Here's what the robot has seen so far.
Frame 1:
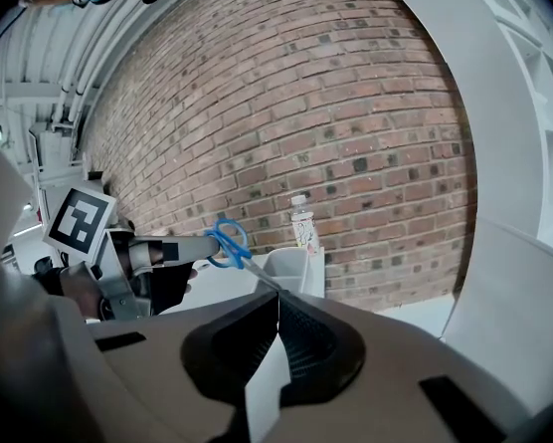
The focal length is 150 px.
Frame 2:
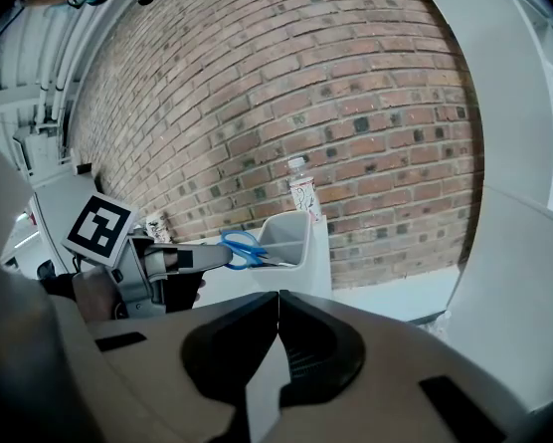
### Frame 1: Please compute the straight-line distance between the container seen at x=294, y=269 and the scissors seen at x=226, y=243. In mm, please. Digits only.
172

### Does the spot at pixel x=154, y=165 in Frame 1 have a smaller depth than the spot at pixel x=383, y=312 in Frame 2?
No.

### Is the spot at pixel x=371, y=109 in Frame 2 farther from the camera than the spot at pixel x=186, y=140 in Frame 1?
No.

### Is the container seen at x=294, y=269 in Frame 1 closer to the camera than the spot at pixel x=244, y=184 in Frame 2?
Yes.

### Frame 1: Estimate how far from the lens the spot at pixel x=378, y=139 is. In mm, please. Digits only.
360

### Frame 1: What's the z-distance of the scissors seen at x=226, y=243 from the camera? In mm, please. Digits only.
211

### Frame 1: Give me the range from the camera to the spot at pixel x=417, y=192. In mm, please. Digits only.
365

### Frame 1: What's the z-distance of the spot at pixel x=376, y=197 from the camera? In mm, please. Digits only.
411

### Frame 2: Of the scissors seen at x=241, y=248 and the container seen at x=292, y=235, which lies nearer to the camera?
scissors

